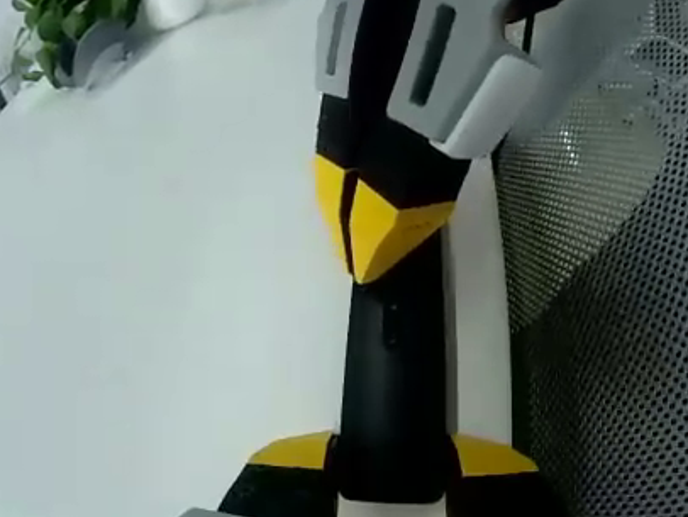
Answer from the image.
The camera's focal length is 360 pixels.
Which is closer to where the photo was taken from, point (297, 189) or the slim black remote seen at (392, 380)?
Answer:
the slim black remote seen at (392, 380)
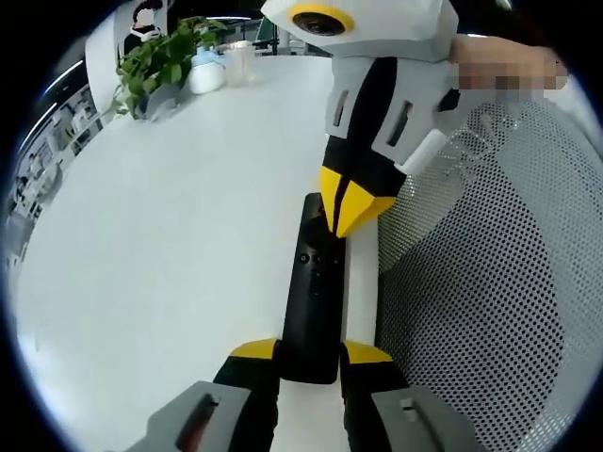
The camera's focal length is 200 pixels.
Which is closer to where the photo was taken from, point (228, 240) or the remote seen at (314, 291)?
Answer:
the remote seen at (314, 291)
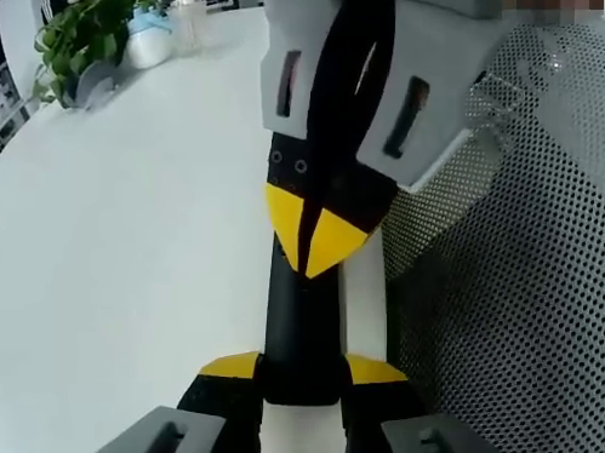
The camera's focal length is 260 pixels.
Which is closer to where the photo was taken from, the white table seen at (97, 268) or the black remote seen at (301, 334)?
Answer:
the black remote
